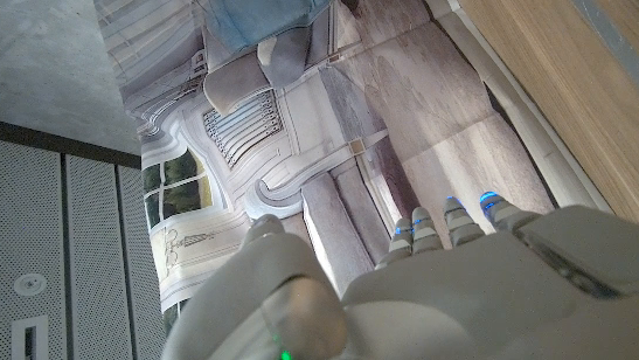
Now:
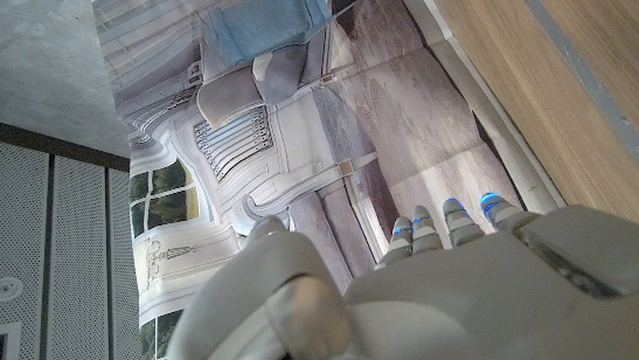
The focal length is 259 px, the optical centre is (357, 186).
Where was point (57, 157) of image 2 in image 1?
[68, 156]
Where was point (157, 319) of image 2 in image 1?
[179, 304]
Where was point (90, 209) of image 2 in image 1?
[104, 206]
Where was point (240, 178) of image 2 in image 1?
[251, 163]
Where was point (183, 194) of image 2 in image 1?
[196, 183]
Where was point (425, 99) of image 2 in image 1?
[435, 73]
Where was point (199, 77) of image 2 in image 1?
[203, 66]
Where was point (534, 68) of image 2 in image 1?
[549, 29]
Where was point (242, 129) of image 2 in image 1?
[251, 114]
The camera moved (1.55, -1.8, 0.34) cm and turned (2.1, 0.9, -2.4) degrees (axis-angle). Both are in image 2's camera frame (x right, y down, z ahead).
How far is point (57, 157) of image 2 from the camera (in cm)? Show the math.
Same point in image 1: (68, 156)
Lens distortion: small
Without the rotation = (68, 156) rotated by (-2.1, -0.9, 2.4) degrees = (61, 153)
Parallax in x = 61 - 57 = 4 px, too small to triangulate
Depth by eye: about 109.2 cm
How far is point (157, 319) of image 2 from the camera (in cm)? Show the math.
Same point in image 1: (179, 304)
Lens distortion: small, but non-square pixels can throw off triangulation
Depth by eye: about 53.6 cm
